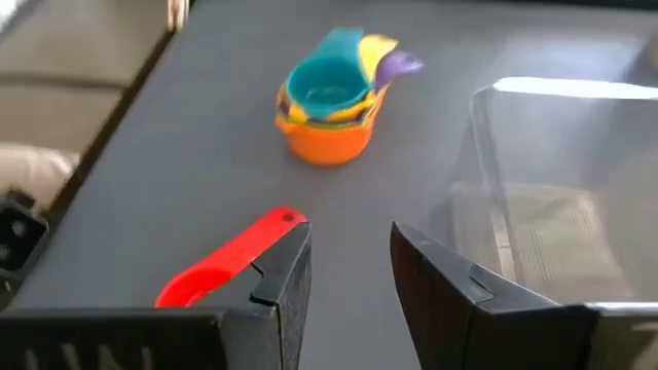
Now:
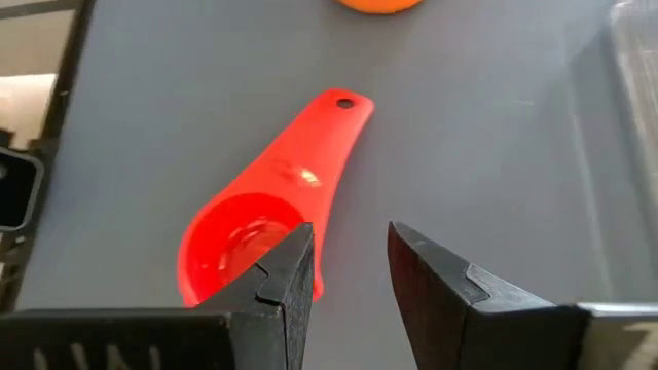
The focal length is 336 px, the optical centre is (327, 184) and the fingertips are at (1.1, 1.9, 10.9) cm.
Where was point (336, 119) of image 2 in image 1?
[280, 227]
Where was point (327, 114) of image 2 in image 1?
[274, 223]
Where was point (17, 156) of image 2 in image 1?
[34, 219]
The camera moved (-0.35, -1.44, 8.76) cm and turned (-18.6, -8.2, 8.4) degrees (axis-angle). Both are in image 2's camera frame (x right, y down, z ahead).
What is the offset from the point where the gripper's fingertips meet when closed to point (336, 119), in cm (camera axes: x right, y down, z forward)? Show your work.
In image 1: (280, 227)
Lens distortion: small
Without the rotation = (280, 227) rotated by (18.6, 8.2, -8.4) degrees = (327, 120)
Shift in x = 327 − 336 = -9 px, too small to triangulate
Depth ≈ 16.9 cm
Right of the camera = (x − centre x) × depth / focal length = (336 − 327) × 16.9 / 336 = 0.5 cm
Down from the camera = (y − centre y) × depth / focal length = (119 − 184) × 16.9 / 336 = -3.3 cm
From the fingertips = (right, down, depth) − fingertips = (0.5, -3.3, 16.9) − (1.1, 1.9, 10.9) = (-0.6, -5.2, 6.0) cm
If I closed now, would that point be between the fingertips? no
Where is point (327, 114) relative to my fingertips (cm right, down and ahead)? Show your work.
In image 1: (274, 223)
Lens distortion: small
Without the rotation = (274, 223) rotated by (18.6, 8.2, -8.4) degrees = (321, 117)
Shift in x = 321 − 327 = -6 px, too small to triangulate
Depth ≈ 17.1 cm
Right of the camera = (x − centre x) × depth / focal length = (327 − 327) × 17.1 / 336 = 0.0 cm
Down from the camera = (y − centre y) × depth / focal length = (114 − 184) × 17.1 / 336 = -3.6 cm
From the fingertips = (right, down, depth) − fingertips = (0.0, -3.6, 17.1) − (1.1, 1.9, 10.9) = (-1.1, -5.5, 6.2) cm
If I closed now, would that point be between the fingertips? no
